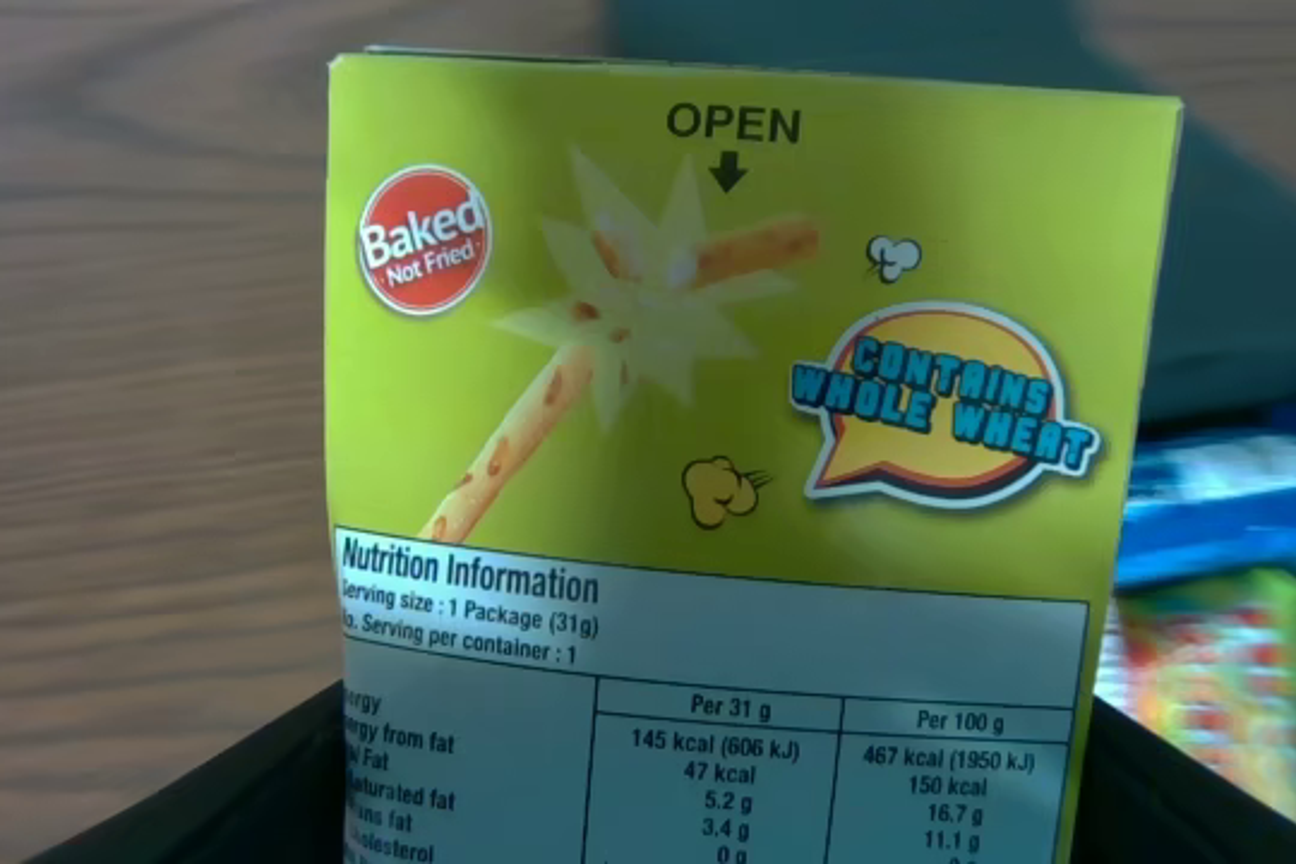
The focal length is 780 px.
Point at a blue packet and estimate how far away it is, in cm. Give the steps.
Location: (1232, 507)
Edges: (1224, 431), (1232, 570)
Size in pixels = sqrt((1232 - 1224)**2 + (570 - 431)**2) = 139 px
True size ~ 4.0 cm
Distance = focal length * true size / size in pixels = 780 * 4.0 / 139 = 22.4 cm
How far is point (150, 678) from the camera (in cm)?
22.3
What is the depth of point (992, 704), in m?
0.075
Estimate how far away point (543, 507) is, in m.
0.076
